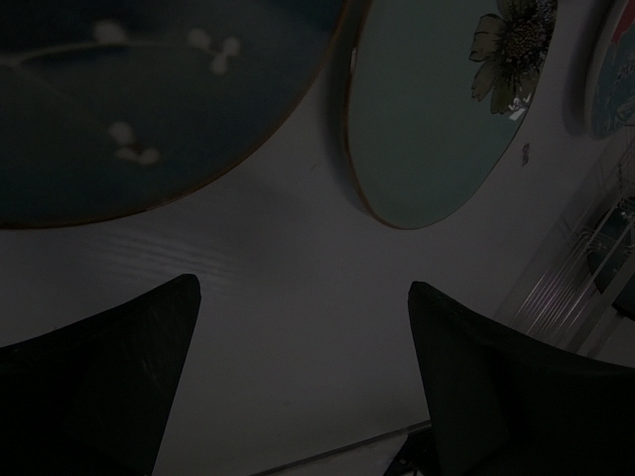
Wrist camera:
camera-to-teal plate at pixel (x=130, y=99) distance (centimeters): 14
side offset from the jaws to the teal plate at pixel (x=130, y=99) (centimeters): 6 to the left
